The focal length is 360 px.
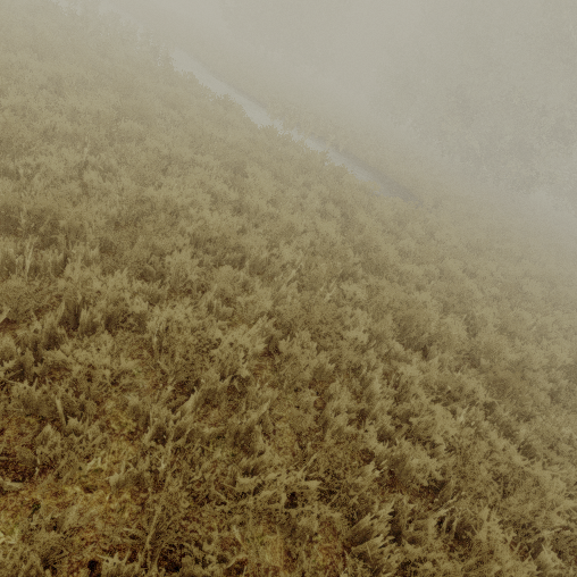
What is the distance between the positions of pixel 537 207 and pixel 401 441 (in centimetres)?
3275

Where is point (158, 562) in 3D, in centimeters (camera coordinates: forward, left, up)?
(267, 87, -185)

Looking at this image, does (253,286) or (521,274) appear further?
(521,274)

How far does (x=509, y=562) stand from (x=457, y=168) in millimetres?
29267

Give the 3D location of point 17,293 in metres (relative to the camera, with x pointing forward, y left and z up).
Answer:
(3.48, 2.44, -0.03)

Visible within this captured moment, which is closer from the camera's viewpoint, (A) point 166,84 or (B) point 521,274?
(B) point 521,274

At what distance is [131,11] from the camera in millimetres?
27645

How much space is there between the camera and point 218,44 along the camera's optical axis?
29.1 meters

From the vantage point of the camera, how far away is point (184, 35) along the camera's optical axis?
2501 centimetres

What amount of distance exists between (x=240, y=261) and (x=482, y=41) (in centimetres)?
2402

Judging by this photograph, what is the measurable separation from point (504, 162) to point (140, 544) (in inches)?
1081

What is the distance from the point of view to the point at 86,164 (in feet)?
21.5

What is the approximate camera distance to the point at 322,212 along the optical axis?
8.93m

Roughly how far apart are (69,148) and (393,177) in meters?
14.2

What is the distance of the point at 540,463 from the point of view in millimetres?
3931

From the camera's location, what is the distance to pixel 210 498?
10.1ft

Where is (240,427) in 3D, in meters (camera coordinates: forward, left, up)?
(3.36, 0.42, -1.23)

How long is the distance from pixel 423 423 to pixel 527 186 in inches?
949

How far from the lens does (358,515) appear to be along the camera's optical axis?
3.39 meters

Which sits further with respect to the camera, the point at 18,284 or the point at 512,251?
the point at 512,251

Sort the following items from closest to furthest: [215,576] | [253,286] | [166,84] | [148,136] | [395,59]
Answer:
[215,576], [253,286], [148,136], [166,84], [395,59]

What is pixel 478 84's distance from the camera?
22.5 metres

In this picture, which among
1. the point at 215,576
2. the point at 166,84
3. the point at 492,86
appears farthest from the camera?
the point at 492,86
